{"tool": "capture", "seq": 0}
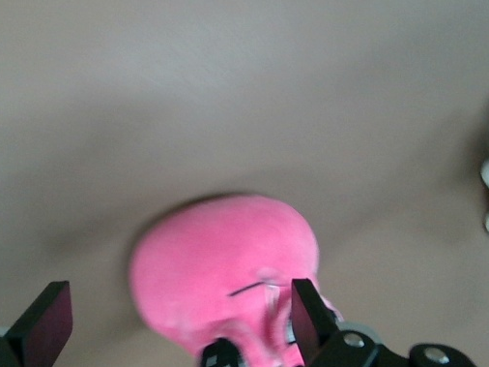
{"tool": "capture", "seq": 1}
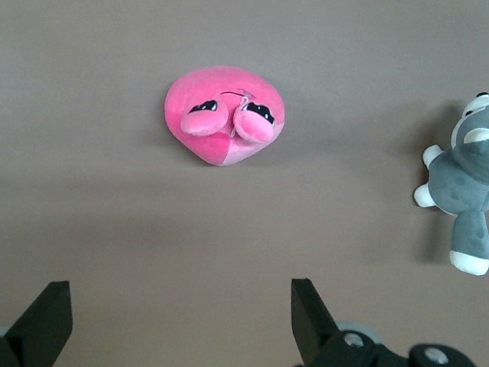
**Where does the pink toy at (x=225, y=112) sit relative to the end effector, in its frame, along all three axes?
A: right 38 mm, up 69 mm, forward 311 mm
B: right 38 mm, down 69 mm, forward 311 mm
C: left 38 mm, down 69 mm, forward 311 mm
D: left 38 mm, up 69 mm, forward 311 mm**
A: right 38 mm, up 69 mm, forward 311 mm

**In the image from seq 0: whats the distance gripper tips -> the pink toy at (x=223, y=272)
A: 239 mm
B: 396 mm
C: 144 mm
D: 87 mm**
C: 144 mm

